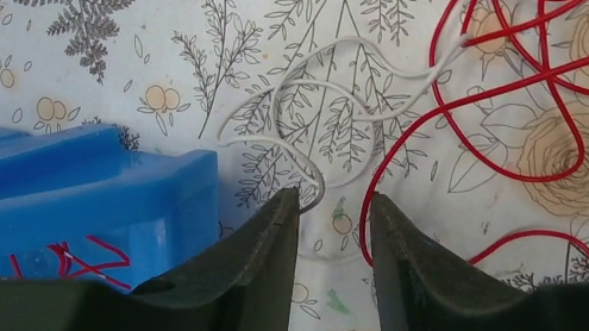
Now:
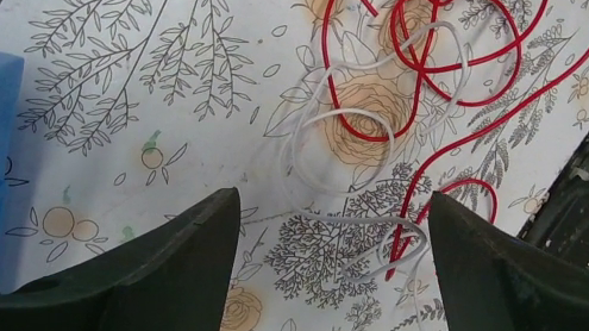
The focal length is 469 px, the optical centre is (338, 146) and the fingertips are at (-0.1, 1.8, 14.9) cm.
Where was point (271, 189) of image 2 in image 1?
[468, 250]
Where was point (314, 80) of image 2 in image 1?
[495, 122]
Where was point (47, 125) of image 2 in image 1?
[255, 201]
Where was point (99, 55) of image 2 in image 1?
[284, 135]
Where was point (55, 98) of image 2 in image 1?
[258, 177]
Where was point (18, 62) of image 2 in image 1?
[210, 156]
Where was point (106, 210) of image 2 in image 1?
[312, 274]
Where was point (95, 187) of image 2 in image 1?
[301, 254]
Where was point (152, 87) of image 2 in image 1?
[331, 156]
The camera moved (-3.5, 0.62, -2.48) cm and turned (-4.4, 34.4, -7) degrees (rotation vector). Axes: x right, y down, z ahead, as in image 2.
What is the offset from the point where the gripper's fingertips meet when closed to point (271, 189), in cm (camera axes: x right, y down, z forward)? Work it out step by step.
Match in image 1: (468, 250)
Lens distortion: small
With the camera's turn undone = (468, 250) rotated by (4.4, -34.4, 7) degrees = (166, 211)
Parallax in x = 166 - 271 = -105 px
Pixels from centre = 166 - 338 = -172 px
Depth = (focal length × move right - pixels from centre × move ahead) / parallax = (469 × (-3.5) - (-172) × (-2.48)) / (-105) = (-1641.5 - 426.56) / (-105) = -2068.06 / (-105) = 19.7 cm
Right of the camera = (x - centre x) × depth / focal length = (271 - 338) × 19.7 / 469 = -2.8 cm
Down from the camera = (y - centre y) × depth / focal length = (189 - 146) × 19.7 / 469 = 1.8 cm
From the fingertips = (right, down, depth) - fingertips = (-2.8, 1.8, 19.7) - (-0.1, 1.8, 14.9) = (-2.7, 0.0, 4.8) cm
Would closing now pinch that exact spot? no
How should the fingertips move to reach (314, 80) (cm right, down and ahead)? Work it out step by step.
Match in image 1: (495, 122)
Lens distortion: small
With the camera's turn undone = (495, 122) rotated by (4.4, -34.4, 7) degrees = (209, 87)
Parallax in x = 209 - 314 = -105 px
Pixels from centre = 209 - 338 = -129 px
Depth = (focal length × move right - pixels from centre × move ahead) / parallax = (469 × (-3.5) - (-129) × (-2.48)) / (-105) = (-1641.5 - 319.92) / (-105) = -1961.42 / (-105) = 18.7 cm
Right of the camera = (x - centre x) × depth / focal length = (314 - 338) × 18.7 / 469 = -1.0 cm
Down from the camera = (y - centre y) × depth / focal length = (80 - 146) × 18.7 / 469 = -2.6 cm
From the fingertips = (right, down, depth) - fingertips = (-1.0, -2.6, 18.7) - (-0.1, 1.8, 14.9) = (-0.9, -4.4, 3.8) cm
Would closing now pinch that exact spot? no
